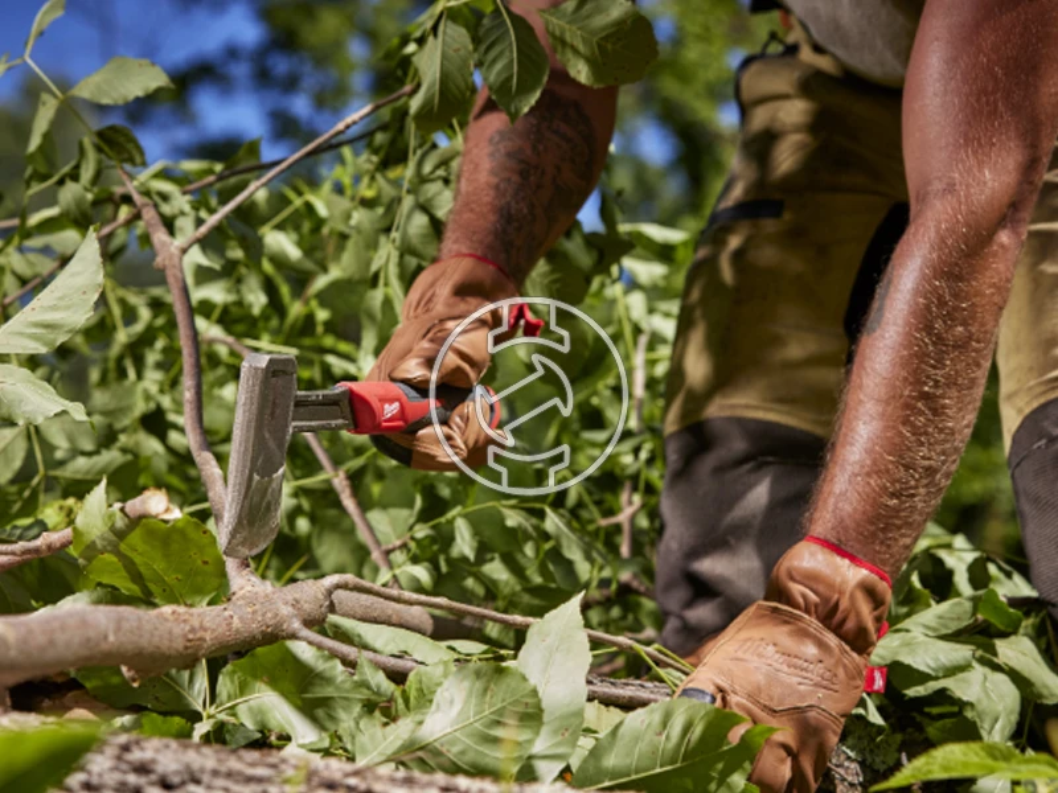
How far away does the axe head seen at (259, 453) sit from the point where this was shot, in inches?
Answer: 45.8 in.
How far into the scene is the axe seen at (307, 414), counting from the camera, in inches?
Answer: 47.8 in.
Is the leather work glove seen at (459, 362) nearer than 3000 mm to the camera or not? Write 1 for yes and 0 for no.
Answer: 1
